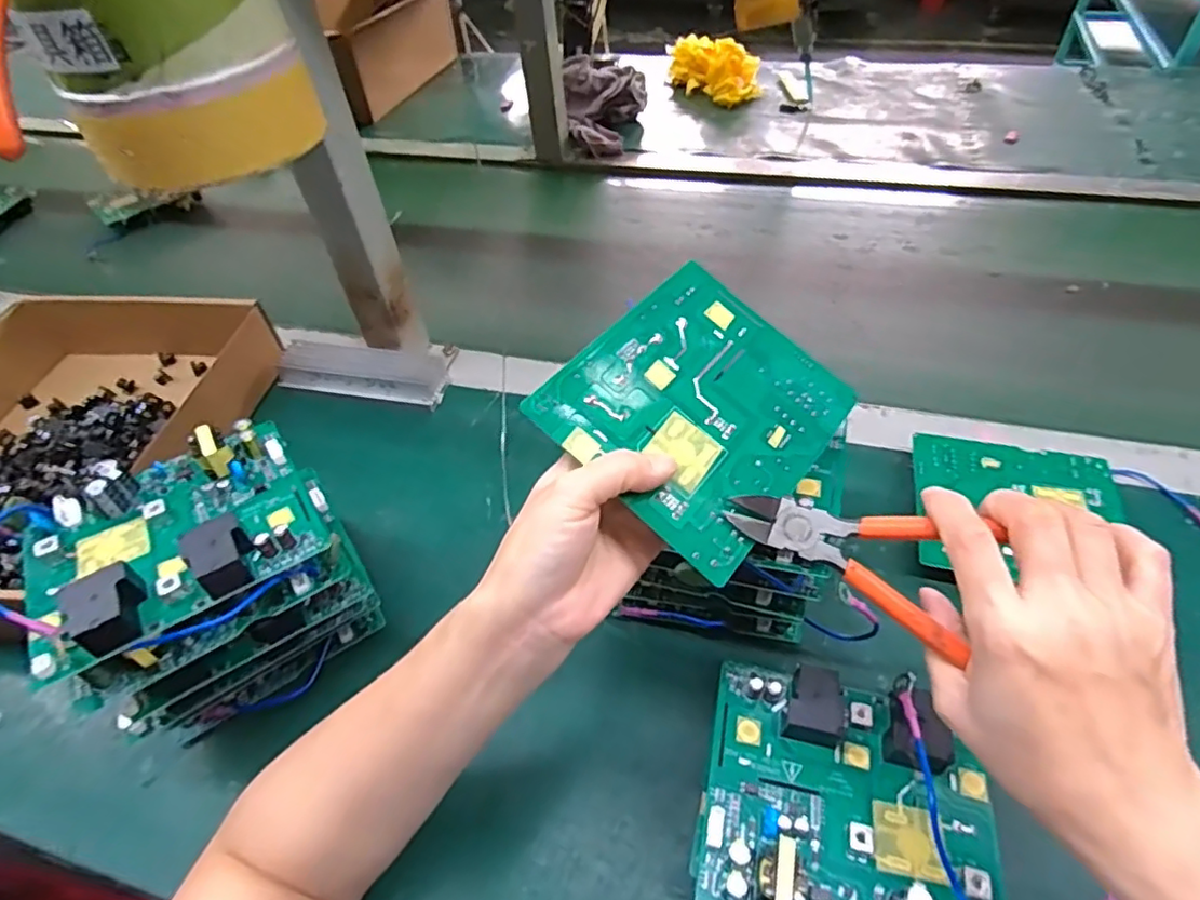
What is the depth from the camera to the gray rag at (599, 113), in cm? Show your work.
Edges: (604, 59), (604, 159)
Actual size across the line of sight ≈ 14.7 cm
Size in the image = 159 - 59 = 100 px
Focal length ≈ 640 px
Depth = focal length × actual size / size in the image = 640 × 14.7 / 100 = 94.1 cm
